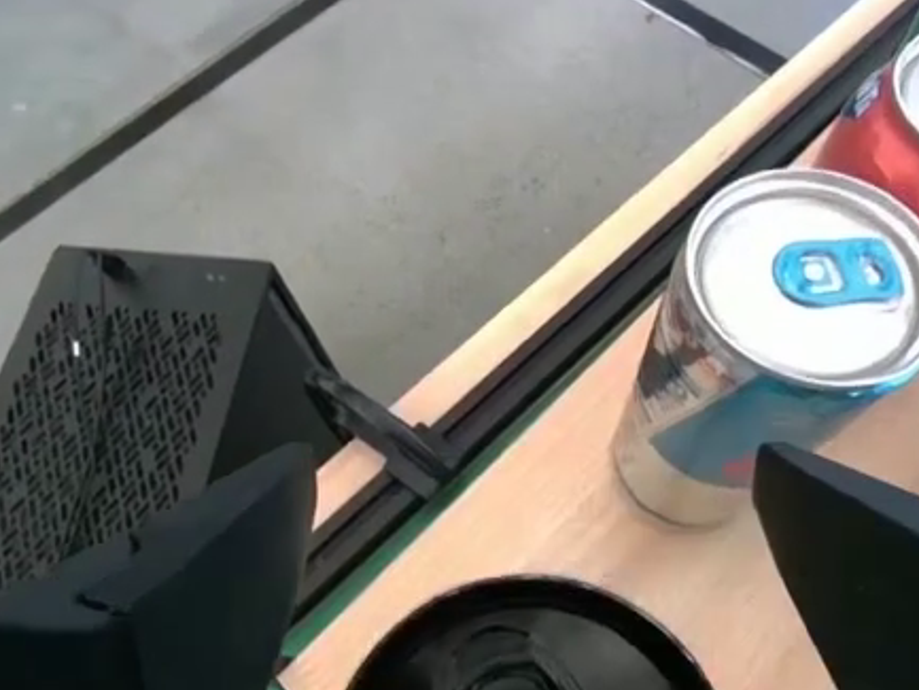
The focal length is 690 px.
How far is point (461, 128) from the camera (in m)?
1.501
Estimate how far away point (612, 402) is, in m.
0.274
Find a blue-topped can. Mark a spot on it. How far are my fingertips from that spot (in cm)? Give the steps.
Where the fingertips would meet: at (537, 475), depth ≈ 11.0 cm
Blue-topped can: at (809, 296), depth ≈ 14.3 cm
Ahead = object depth − fingertip depth = 14.3 − 11.0 = 3.3 cm
Right of the fingertips ≈ 6.0 cm
Down from the fingertips ≈ -3.1 cm
Total distance = √(ahead² + right² + down²) = √(3.3² + 6.0² + (-3.1)²) = 7.5 cm
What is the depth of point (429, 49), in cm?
163.5
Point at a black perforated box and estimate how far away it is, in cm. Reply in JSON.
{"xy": [149, 393], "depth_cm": 62.4}
